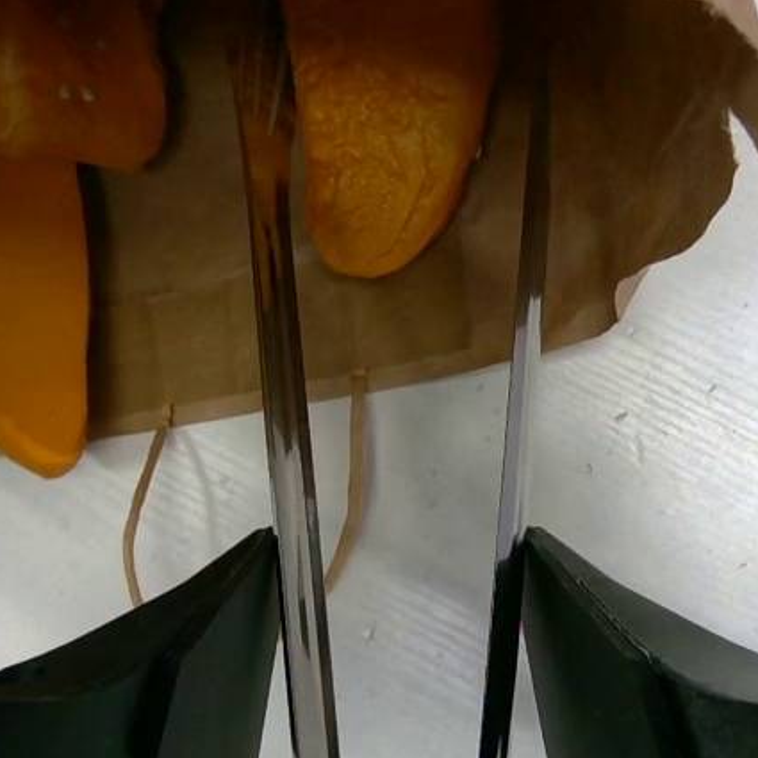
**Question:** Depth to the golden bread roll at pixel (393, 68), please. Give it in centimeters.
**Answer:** Approximately 18.6 centimetres

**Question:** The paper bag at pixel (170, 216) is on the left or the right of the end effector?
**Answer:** Left

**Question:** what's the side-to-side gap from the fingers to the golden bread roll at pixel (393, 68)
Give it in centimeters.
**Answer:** Left 0.2 centimetres

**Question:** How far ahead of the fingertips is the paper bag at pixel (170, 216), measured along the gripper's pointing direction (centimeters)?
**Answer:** Approximately 13.2 centimetres

